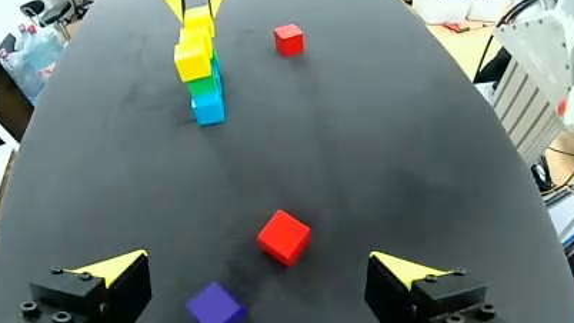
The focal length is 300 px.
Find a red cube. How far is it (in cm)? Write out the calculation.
Pixel: (282, 239)
Edge pixels: (272, 256), (296, 219)
Size in the image = sqrt((296 - 272)**2 + (256 - 219)**2) = 44 px
True size ~ 3.5 cm
Depth = focal length * true size / size in the image = 300 * 3.5 / 44 = 23.9 cm
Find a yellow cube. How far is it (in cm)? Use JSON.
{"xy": [190, 55], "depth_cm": 28.1}
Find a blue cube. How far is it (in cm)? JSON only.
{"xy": [209, 105], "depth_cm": 32.0}
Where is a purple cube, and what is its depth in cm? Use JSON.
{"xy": [216, 310], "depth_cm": 19.5}
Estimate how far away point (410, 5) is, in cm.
181.5
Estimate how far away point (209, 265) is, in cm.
24.6
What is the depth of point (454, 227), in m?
0.23
